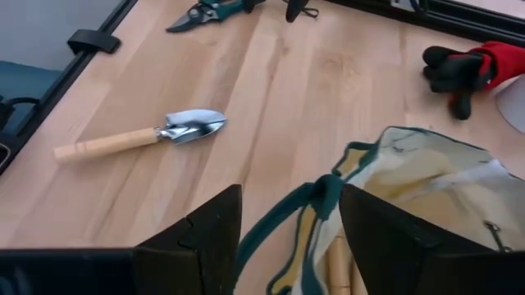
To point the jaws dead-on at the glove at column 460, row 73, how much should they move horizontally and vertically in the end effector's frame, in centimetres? right: 25.7, then up: 2.7
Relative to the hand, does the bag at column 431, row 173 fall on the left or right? right
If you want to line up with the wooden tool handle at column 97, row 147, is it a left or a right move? left
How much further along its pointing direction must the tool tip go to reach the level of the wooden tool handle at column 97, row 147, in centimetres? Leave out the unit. 16.0
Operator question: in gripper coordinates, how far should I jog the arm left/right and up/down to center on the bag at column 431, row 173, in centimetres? right: 10.4, then down: 2.3
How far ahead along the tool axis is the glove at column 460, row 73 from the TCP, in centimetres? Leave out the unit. 27.9
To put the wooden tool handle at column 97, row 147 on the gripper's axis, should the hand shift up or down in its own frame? down
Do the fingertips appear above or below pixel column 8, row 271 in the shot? Above.
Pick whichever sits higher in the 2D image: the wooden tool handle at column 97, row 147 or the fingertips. The wooden tool handle at column 97, row 147.
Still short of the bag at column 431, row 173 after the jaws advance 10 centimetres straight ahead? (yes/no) No.
